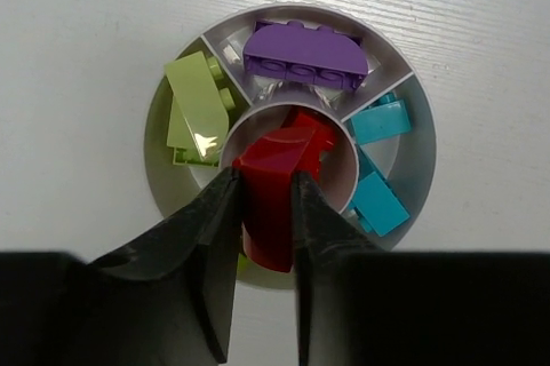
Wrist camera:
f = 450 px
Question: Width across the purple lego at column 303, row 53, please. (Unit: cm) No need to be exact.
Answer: 3 cm

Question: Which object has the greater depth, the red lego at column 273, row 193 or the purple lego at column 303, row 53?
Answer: the purple lego

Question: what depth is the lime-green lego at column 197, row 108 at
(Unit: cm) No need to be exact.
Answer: 20 cm

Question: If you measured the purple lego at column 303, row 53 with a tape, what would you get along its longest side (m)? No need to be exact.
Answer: 0.06 m

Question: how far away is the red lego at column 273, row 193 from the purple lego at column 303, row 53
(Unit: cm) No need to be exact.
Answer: 10 cm

